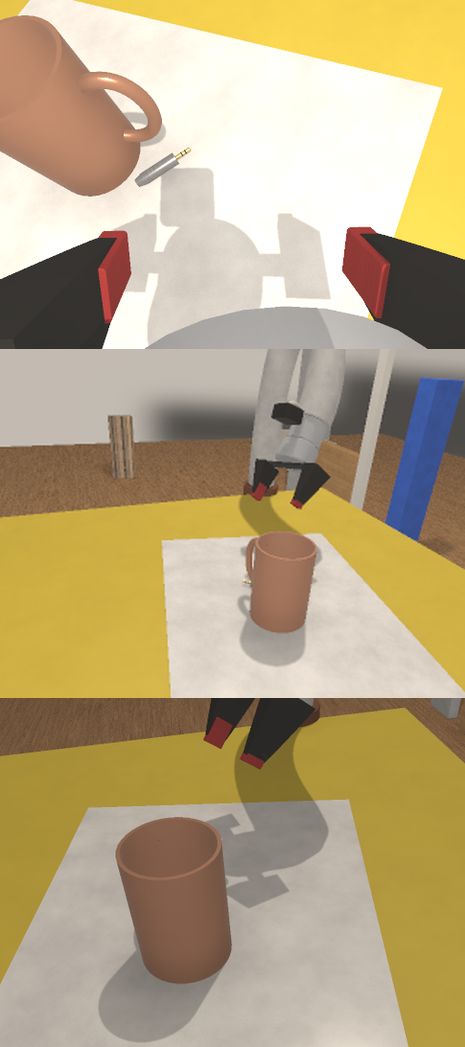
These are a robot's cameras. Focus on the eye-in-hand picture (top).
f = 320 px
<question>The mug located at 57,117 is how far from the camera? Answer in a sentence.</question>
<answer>It's about 17.7cm away.</answer>
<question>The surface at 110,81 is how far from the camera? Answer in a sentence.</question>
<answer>It's about 18.2cm away.</answer>
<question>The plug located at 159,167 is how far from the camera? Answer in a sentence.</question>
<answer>It's about 25.0cm away.</answer>
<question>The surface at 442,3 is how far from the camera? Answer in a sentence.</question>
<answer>It's about 28.8cm away.</answer>
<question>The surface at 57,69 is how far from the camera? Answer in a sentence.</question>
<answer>It's about 16.7cm away.</answer>
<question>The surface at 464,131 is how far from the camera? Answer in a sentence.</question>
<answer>It's about 24.1cm away.</answer>
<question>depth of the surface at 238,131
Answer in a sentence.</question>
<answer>The camera is 26.5cm from the surface at 238,131.</answer>
